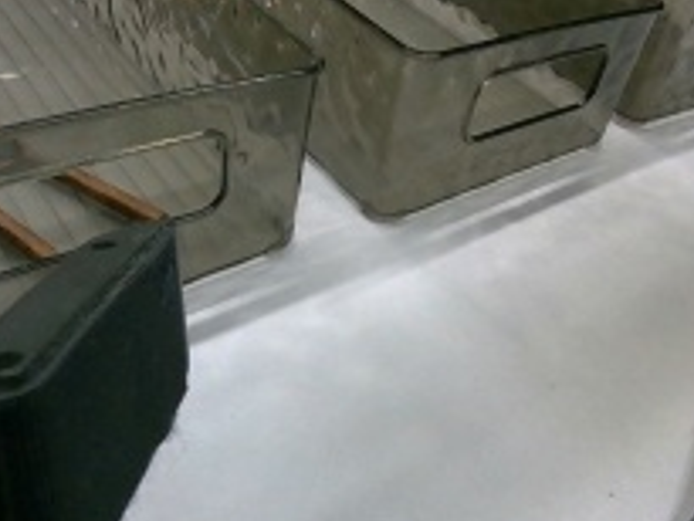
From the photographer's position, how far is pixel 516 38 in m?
0.262

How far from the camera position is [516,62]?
26.9cm

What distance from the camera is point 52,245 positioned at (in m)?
0.257

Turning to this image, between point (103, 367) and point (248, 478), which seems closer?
point (103, 367)

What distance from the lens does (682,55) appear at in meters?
0.354

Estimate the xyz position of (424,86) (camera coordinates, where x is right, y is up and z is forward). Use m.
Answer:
(0.028, 0.061, 0.251)

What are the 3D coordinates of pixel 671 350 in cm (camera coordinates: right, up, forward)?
(12.0, -3.3, 26.4)

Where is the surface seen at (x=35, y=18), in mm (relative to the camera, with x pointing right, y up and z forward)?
(-153, 120, 367)

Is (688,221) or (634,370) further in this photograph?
(688,221)

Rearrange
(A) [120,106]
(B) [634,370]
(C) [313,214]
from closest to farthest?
(A) [120,106] → (B) [634,370] → (C) [313,214]

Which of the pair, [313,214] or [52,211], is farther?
[313,214]

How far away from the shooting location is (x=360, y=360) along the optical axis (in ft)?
0.791

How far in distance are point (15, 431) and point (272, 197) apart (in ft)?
0.623

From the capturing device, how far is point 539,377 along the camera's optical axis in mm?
245

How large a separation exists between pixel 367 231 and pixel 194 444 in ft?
0.363

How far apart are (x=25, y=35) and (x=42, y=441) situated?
33.8 cm

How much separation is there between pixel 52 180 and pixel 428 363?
6.05 inches

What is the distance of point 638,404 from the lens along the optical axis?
243 mm

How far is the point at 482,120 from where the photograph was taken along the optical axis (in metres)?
0.349

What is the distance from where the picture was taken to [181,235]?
23.5 cm

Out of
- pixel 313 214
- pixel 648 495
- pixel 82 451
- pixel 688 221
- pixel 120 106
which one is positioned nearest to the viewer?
pixel 82 451

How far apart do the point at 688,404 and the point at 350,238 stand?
13.4 centimetres
